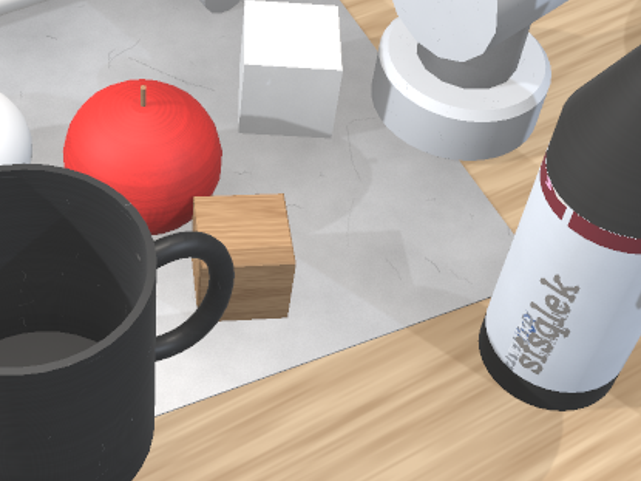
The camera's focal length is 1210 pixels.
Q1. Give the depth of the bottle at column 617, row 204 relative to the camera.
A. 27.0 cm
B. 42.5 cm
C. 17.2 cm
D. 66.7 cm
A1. B

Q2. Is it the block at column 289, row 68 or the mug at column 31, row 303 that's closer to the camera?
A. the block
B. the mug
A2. B

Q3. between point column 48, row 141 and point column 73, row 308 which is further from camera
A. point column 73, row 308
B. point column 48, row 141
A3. B

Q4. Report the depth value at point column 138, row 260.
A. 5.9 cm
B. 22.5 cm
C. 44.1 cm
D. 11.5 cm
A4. C

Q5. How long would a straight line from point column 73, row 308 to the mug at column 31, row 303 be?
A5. 1.7 cm

